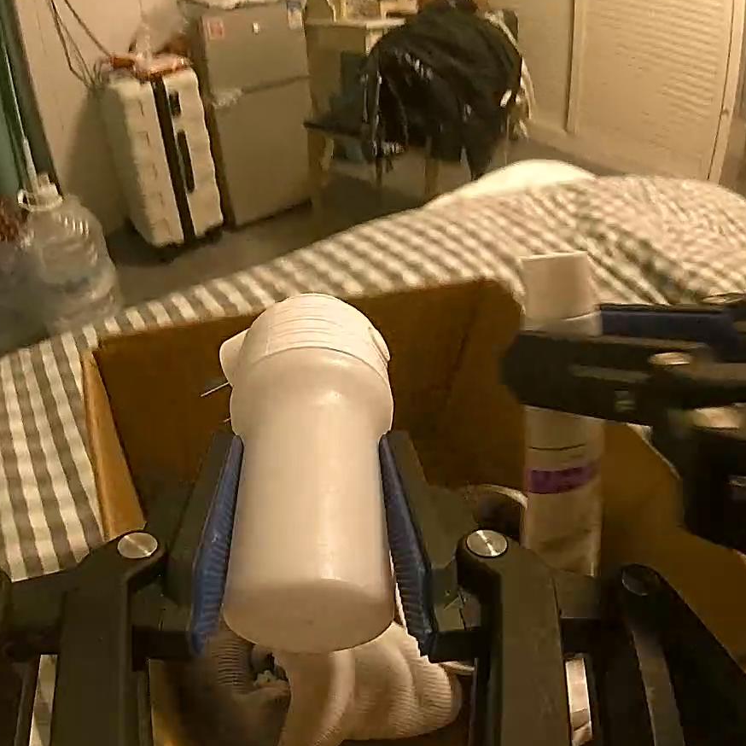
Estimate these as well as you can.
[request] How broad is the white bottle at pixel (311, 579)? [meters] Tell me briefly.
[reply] roughly 0.03 meters
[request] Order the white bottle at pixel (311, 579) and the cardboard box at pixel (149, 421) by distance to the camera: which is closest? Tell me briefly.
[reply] The white bottle, by the look of it.
